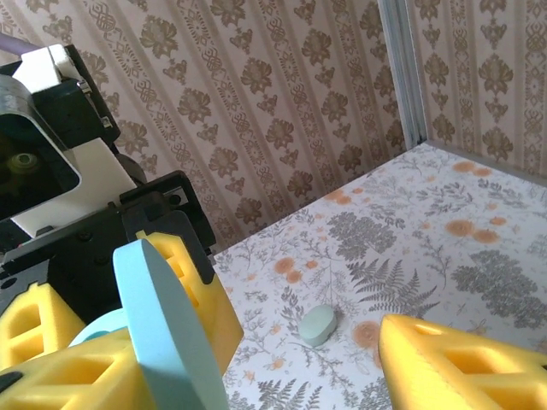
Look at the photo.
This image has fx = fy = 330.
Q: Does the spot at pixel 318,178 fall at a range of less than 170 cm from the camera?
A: Yep
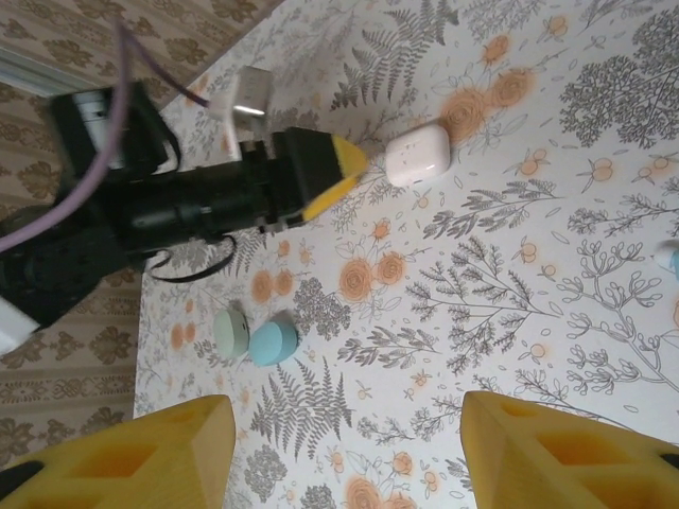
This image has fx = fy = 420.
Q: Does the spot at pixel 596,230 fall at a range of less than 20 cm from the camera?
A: Nope
